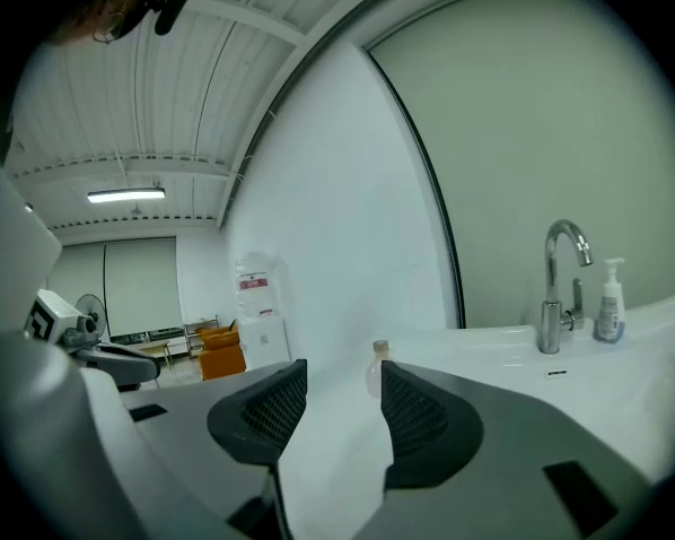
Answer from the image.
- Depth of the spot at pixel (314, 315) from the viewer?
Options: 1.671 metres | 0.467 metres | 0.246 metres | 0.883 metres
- 0.883 metres
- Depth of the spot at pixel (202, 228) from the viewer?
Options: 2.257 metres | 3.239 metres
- 3.239 metres
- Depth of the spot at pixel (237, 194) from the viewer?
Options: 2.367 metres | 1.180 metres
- 2.367 metres
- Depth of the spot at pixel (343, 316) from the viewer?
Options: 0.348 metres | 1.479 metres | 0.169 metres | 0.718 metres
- 0.718 metres
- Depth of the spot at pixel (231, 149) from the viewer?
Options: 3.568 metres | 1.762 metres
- 1.762 metres
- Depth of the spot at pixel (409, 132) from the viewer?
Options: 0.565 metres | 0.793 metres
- 0.565 metres
